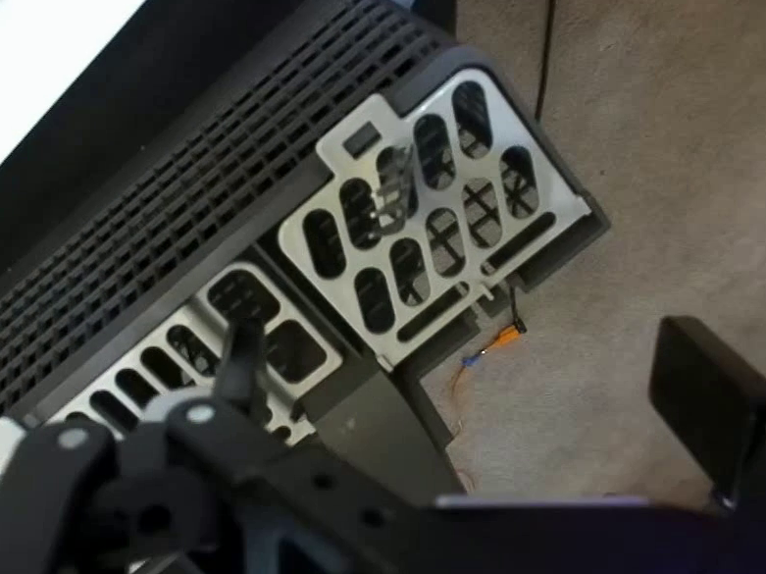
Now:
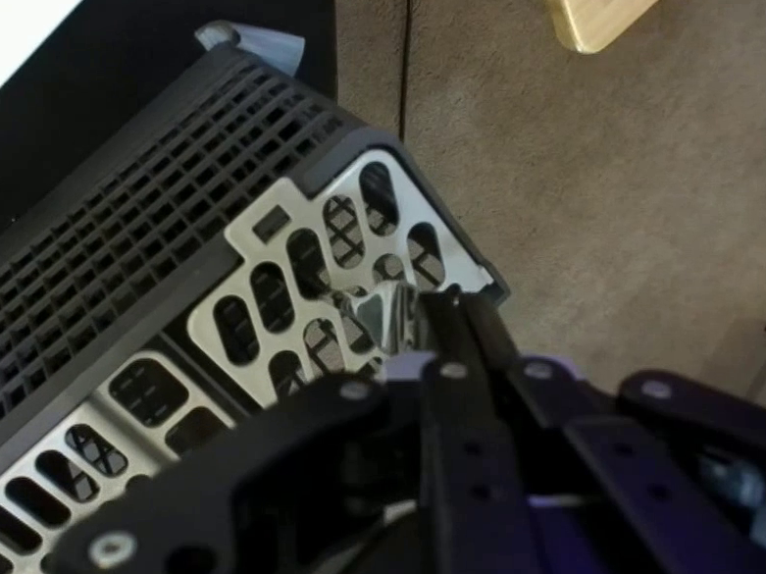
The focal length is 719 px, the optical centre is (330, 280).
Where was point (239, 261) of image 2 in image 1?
[330, 176]
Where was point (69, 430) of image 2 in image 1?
[170, 329]
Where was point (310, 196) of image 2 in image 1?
[402, 114]
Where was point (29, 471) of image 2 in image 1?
[135, 364]
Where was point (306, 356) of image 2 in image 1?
[391, 275]
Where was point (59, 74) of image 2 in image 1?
[183, 6]
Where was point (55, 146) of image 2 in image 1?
[178, 77]
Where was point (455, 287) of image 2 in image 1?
[549, 215]
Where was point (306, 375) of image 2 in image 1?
[391, 292]
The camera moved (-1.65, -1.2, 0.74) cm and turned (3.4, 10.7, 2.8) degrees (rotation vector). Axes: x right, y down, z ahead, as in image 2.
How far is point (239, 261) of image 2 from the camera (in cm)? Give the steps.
Match in image 1: (330, 176)
Lens distortion: small
Without the rotation = (330, 176) rotated by (-3.4, -10.7, -2.8) degrees = (190, 221)
Shift in x = 190 - 239 = -49 px
Pixels from centre = 190 - 330 = -140 px
Depth = (focal length * move right - pixels from centre * move ahead) / shift = (719 * (-1.65) - (-140) * 0.74) / (-49) = (-1186.35 - (-103.6)) / (-49) = -1082.75 / (-49) = 22.1 cm
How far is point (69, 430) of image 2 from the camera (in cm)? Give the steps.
Match in image 1: (170, 329)
Lens distortion: small
Without the rotation = (170, 329) rotated by (-3.4, -10.7, -2.8) degrees = (24, 388)
Shift in x = 24 - 69 = -45 px
Pixels from centre = 24 - 330 = -306 px
Depth = (focal length * move right - pixels from centre * move ahead) / shift = (719 * (-1.65) - (-306) * 0.74) / (-45) = (-1186.35 - (-226.44)) / (-45) = -959.91 / (-45) = 21.3 cm
